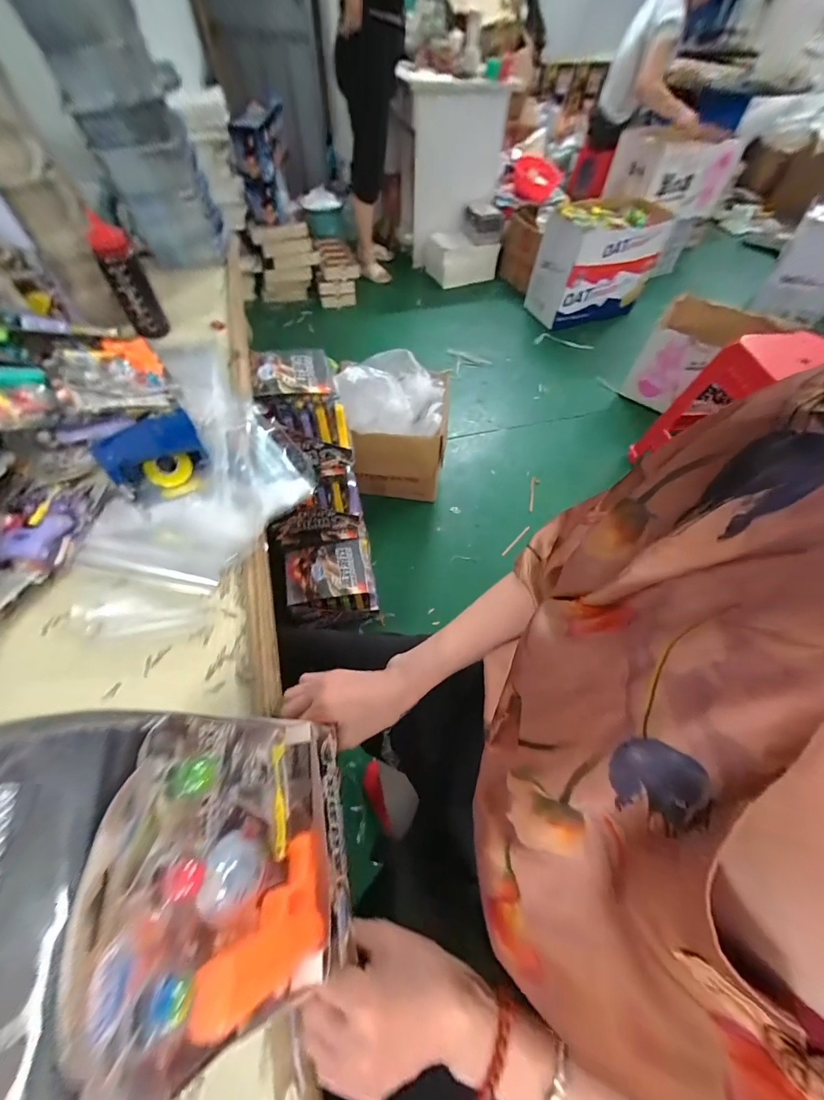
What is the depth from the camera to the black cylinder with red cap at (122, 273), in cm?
71.2
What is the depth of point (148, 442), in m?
0.535
